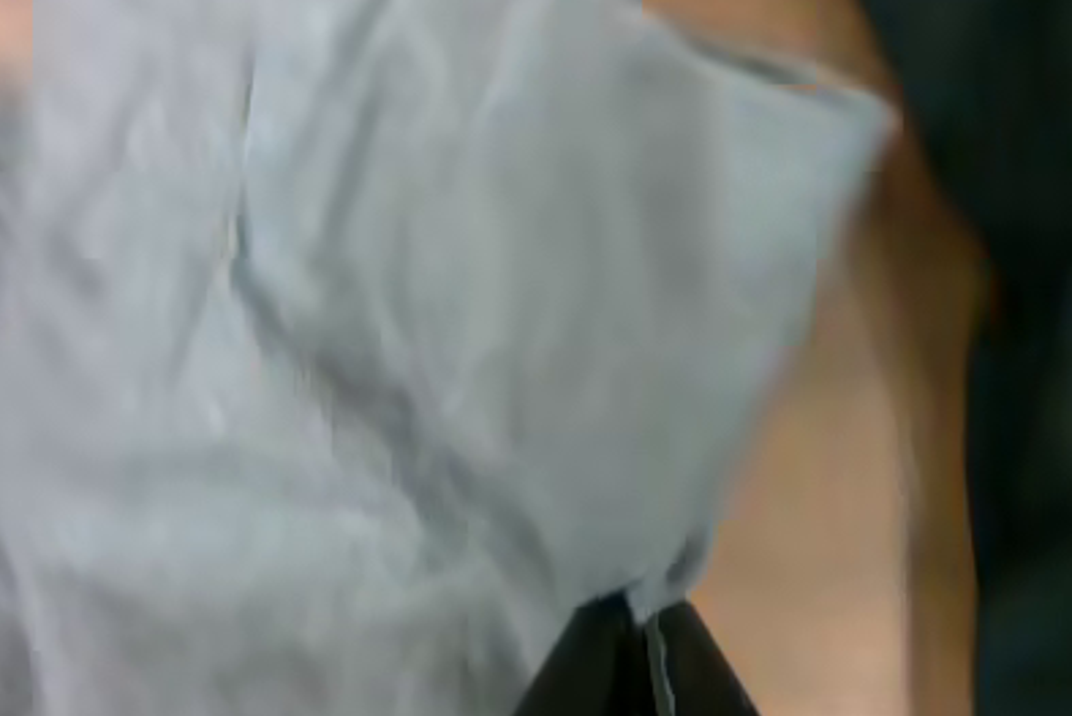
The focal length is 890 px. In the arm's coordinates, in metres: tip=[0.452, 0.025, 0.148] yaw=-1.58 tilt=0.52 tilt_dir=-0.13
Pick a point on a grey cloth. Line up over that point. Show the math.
Grey cloth: pixel (281, 344)
Spot straight below the gripper: (598, 483)
Error right in the picture ≈ -0.089 m
Error up in the picture ≈ 0.038 m
Picture right, in the arm's axes = (cos(yaw), sin(yaw)) = (cos(-1.58), sin(-1.58)) = (-0.009, -1.000)
Picture up, in the arm's axes = (-sin(yaw), cos(yaw)) = (1.000, -0.009)
Move = error right × picture right + error up × picture up = -0.089 × (-0.009, -1.000) + 0.038 × (1.000, -0.009) = (0.039, 0.089) m
Goal = tip + move = (0.452, 0.025) + (0.039, 0.089) = (0.491, 0.114) m
Length of the move = √(0.039² + 0.089²) = 0.097 m
Lined up already (within 0.02 m)? 0.097 ≥ 0.02, so no
